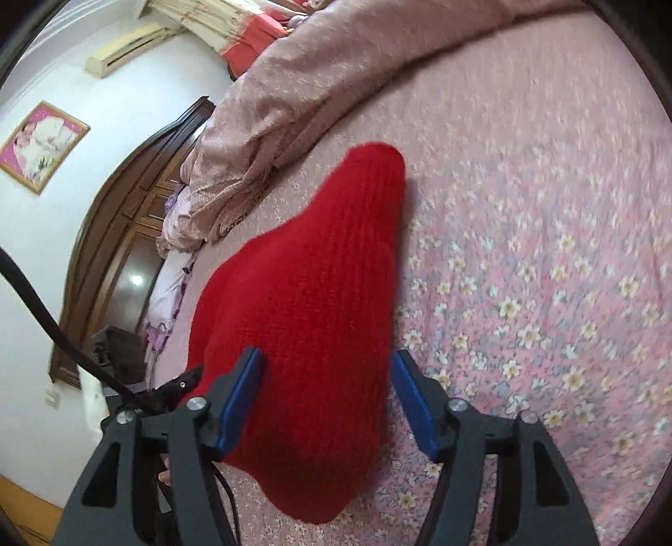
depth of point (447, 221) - 15.8 centimeters.
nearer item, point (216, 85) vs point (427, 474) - Point (427, 474).
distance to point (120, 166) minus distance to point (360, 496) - 91.5 centimeters.
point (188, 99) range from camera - 140.3 centimeters.
